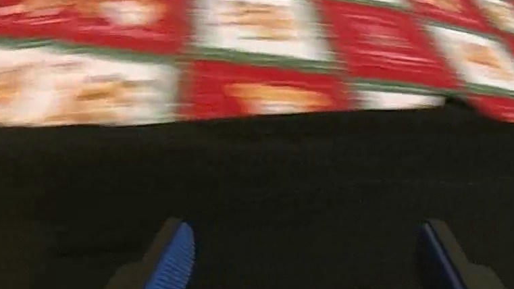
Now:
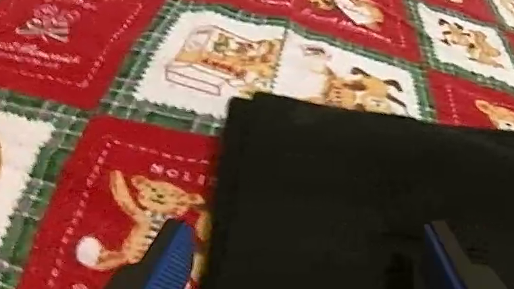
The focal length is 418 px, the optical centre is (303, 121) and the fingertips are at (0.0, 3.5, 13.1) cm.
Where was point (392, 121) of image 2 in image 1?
[87, 131]
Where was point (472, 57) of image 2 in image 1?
[254, 37]
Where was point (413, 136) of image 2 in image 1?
[99, 144]
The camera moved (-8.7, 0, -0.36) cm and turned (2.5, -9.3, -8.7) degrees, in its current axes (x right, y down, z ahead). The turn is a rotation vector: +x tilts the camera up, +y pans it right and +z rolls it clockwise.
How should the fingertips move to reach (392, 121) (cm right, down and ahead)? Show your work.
Match in image 1: (87, 131)
Lens distortion: large, but it has little effect on this depth
With the camera's turn undone = (87, 131) rotated by (-2.5, 9.3, 8.7) degrees = (166, 122)
Shift in x = 166 - 392 = -226 px
Pixels from centre = 166 - 303 = -137 px
Depth = (focal length · move right - pixels from centre · move ahead) / shift = (418 · (-8.7) - (-137) · (-0.36)) / (-226) = (-3636.6 - 49.32) / (-226) = -3685.92 / (-226) = 16.3 cm
Right of the camera = (x - centre x) · depth / focal length = (392 - 303) · 16.3 / 418 = 3.5 cm
Down from the camera = (y - centre y) · depth / focal length = (121 - 121) · 16.3 / 418 = 0.0 cm
Offset = (right, down, depth) - fingertips = (3.5, 0.0, 16.3) - (0.0, 3.5, 13.1) = (3.5, -3.5, 3.2) cm
Would closing now pinch that exact spot? no
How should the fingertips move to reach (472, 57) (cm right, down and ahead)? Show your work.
Match in image 1: (254, 37)
Lens distortion: too large to triangulate
Depth by eye ≈ 24.5 cm
Right of the camera ≈ 10.6 cm
Down from the camera ≈ -4.0 cm
Offset = (right, down, depth) - fingertips = (10.6, -4.0, 24.5) - (0.0, 3.5, 13.1) = (10.6, -7.5, 11.4) cm
Would closing now pinch that exact spot? no
